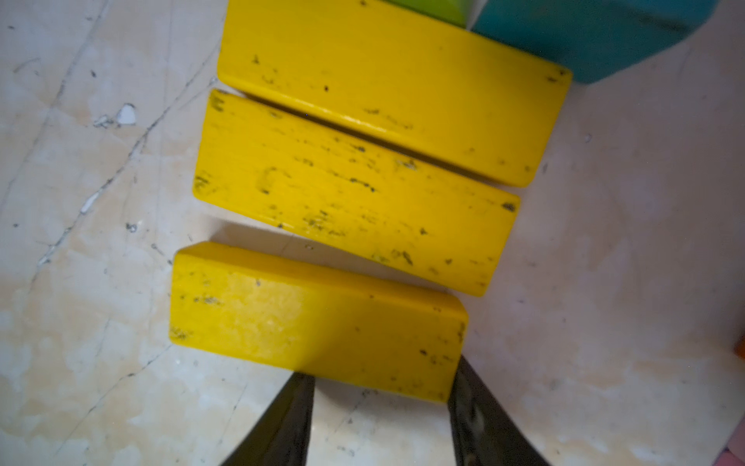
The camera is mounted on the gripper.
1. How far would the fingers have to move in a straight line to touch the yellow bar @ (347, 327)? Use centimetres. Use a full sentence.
The gap between the jaw tips and the yellow bar @ (347, 327) is about 2.8 centimetres.
